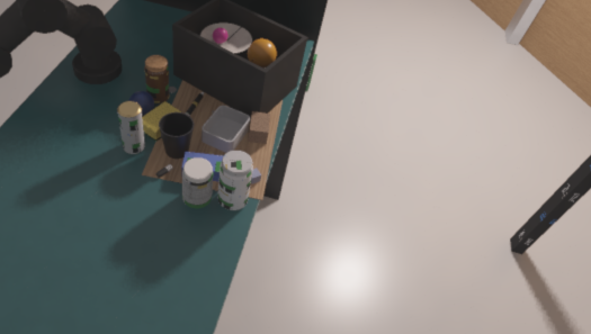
Measured from the camera, the jar at pixel (x=197, y=182) is 0.99 metres away.
The distance between the lens and the surface at (x=281, y=97) is 1.33 metres.
The tray at pixel (x=225, y=128) lies at roughly 1.23 metres from the camera.
In terms of distance to the camera, between the surface at (x=521, y=202) and the box at pixel (x=259, y=127) the larger belongs to the surface at (x=521, y=202).
From the look of it, the plate at pixel (x=234, y=41) is 1.31 metres from the camera.
In this photo, of the surface at (x=232, y=30) and the surface at (x=93, y=165), the more distant one is the surface at (x=232, y=30).
